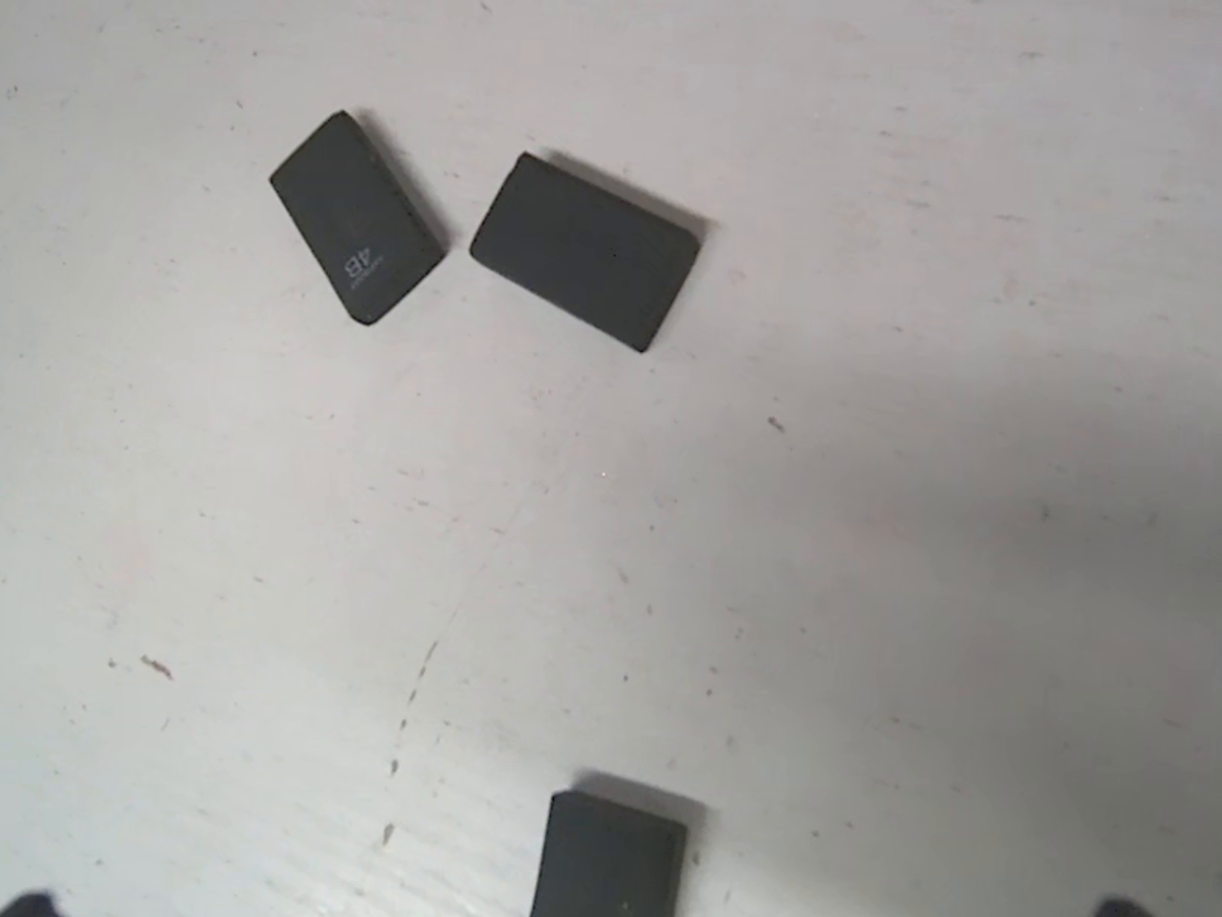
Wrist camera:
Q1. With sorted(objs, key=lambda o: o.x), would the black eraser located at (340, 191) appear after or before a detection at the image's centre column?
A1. Before

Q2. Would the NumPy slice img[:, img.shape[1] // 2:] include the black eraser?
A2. No

